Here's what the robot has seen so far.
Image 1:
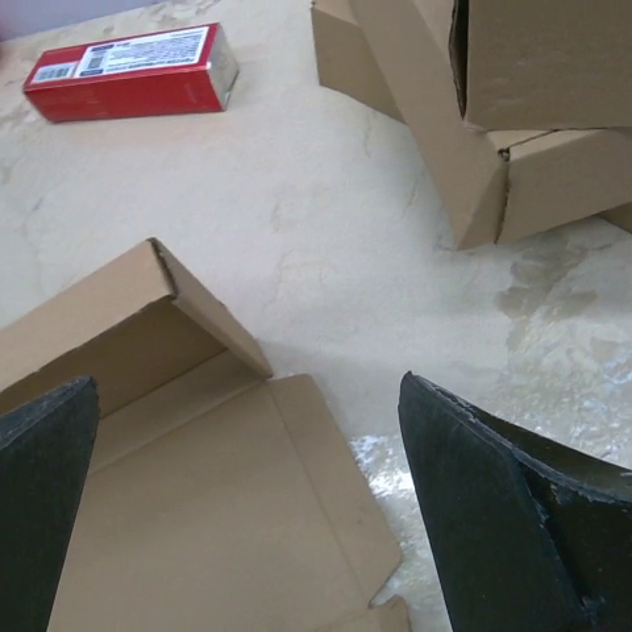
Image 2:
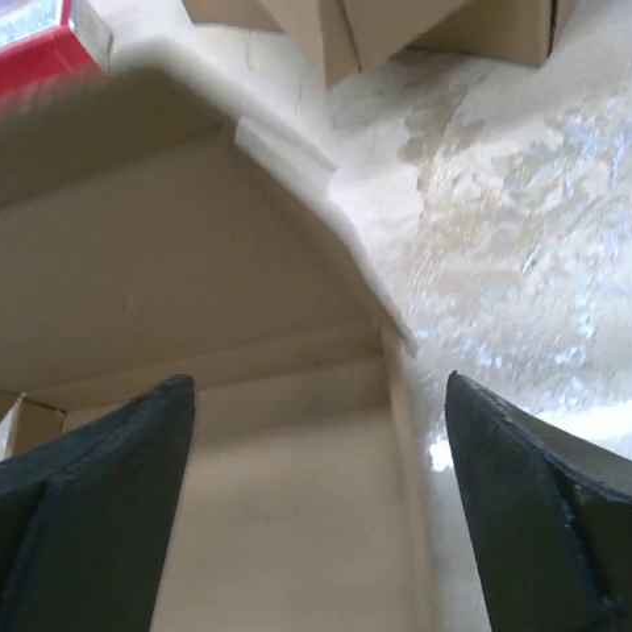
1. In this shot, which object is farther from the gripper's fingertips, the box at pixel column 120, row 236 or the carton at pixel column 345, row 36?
the carton
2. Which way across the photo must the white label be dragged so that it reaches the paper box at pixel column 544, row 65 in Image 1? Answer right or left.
right
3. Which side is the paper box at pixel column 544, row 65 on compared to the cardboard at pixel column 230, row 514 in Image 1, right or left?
right
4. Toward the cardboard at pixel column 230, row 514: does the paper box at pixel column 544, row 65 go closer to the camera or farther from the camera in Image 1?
farther
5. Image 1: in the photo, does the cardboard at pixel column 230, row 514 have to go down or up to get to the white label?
up
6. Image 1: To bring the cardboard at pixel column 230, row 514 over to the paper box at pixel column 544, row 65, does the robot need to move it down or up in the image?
up
